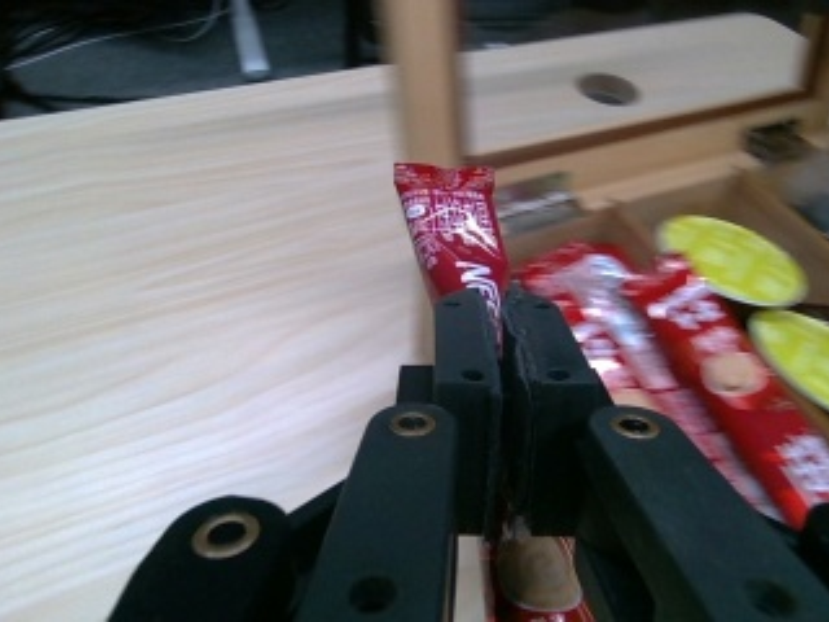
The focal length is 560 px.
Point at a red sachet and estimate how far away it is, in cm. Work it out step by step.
Location: (452, 234)
Edges: (416, 245), (498, 230)
Size in pixels = √((498 - 416)² + (245 - 230)²) = 83 px
True size ≈ 1.8 cm
Distance = focal length · true size / size in pixels = 560 · 1.8 / 83 = 12.1 cm
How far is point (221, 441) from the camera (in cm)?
22.8
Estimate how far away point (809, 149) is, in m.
0.269
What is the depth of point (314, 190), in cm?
33.3
